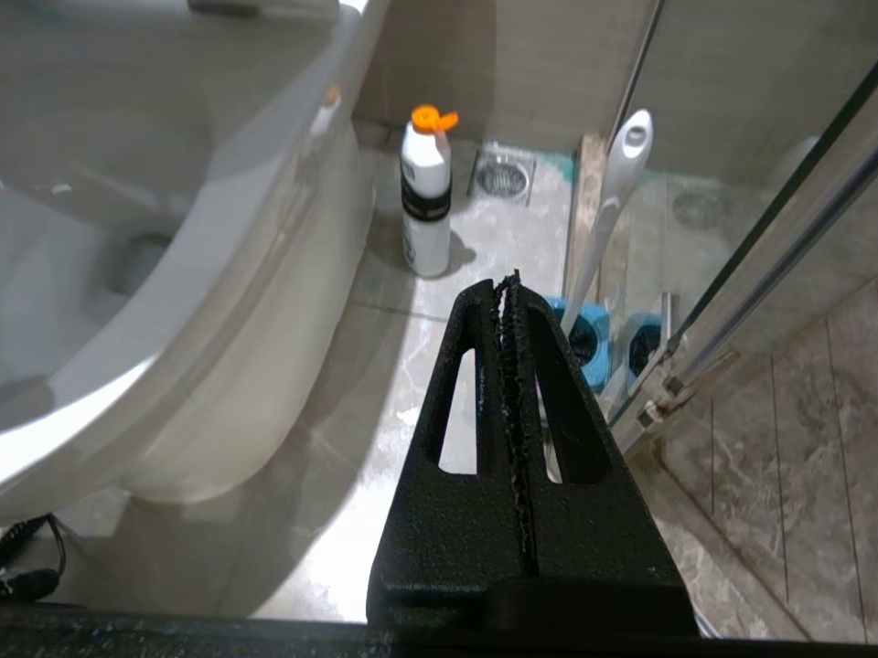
A grasp on the white bottle near <423, 144> requires a jaw opening of about 0.058 m.
The depth of the white bottle near <423, 144> is 0.646 m.
